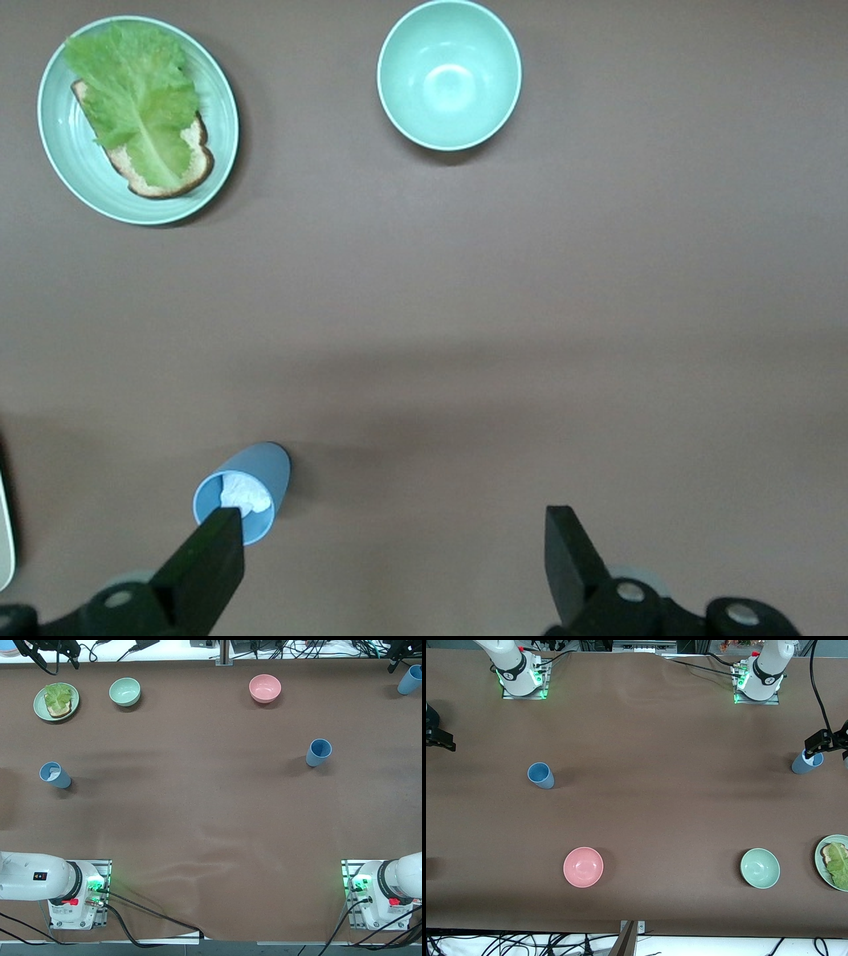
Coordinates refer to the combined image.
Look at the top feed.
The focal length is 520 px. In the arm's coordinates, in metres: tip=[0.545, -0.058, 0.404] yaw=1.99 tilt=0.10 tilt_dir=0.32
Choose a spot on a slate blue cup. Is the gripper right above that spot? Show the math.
Slate blue cup: at (243, 491)
Going straight down, the gripper lands at: (422, 312)
Error right in the picture: about -0.192 m
Error up in the picture: about -0.178 m
Picture right, in the arm's axes = (cos(yaw), sin(yaw)) = (cos(1.99), sin(1.99)) = (-0.407, 0.913)
Picture up, in the arm's axes = (-sin(yaw), cos(yaw)) = (-0.913, -0.407)
Move = error right * picture right + error up * picture up = -0.192 * (-0.407, 0.913) + (-0.178) * (-0.913, -0.407) = (0.241, -0.103) m
New position = tip + move = (0.545, -0.058) + (0.241, -0.103) = (0.786, -0.161) m
Distance to move = sqrt(0.241^2 + (-0.103)^2) = 0.262 m
Lined up (within 0.02 m)? 0.262 >= 0.02, so no
